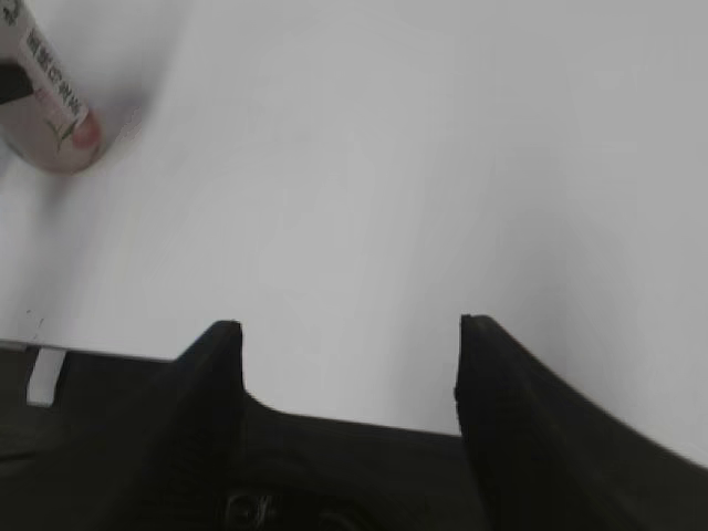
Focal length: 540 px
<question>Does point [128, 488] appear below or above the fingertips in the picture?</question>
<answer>below</answer>
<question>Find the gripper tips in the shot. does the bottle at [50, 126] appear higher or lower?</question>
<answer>higher</answer>
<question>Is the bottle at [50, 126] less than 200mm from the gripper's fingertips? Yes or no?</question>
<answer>no</answer>
